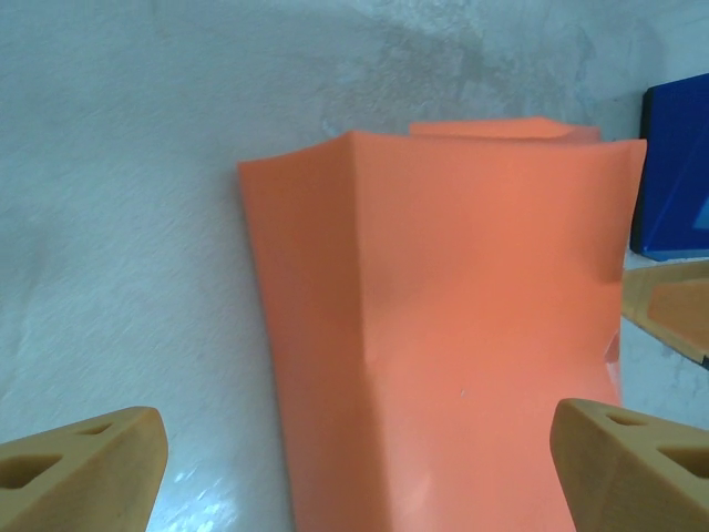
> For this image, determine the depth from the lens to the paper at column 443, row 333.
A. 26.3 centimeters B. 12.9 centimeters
B
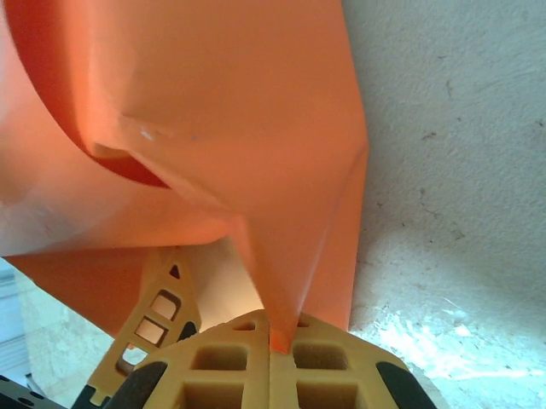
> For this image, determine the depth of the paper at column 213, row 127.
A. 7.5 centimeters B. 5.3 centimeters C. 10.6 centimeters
A
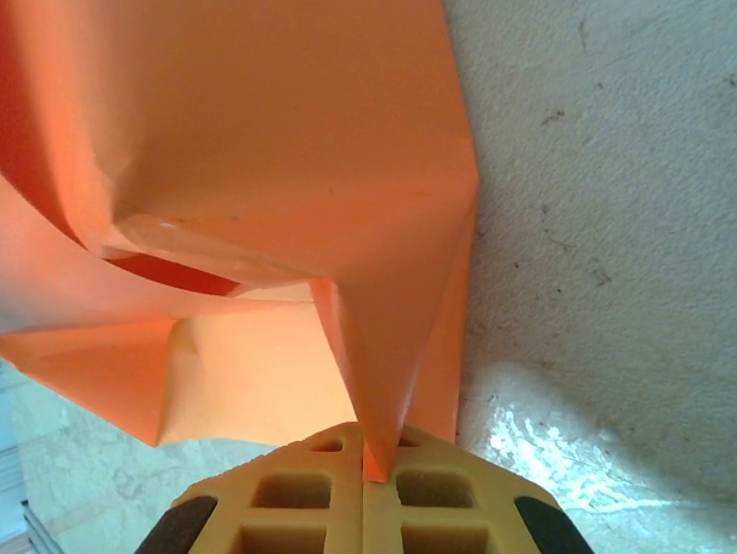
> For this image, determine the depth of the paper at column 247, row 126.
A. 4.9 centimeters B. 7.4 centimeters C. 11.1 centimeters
B
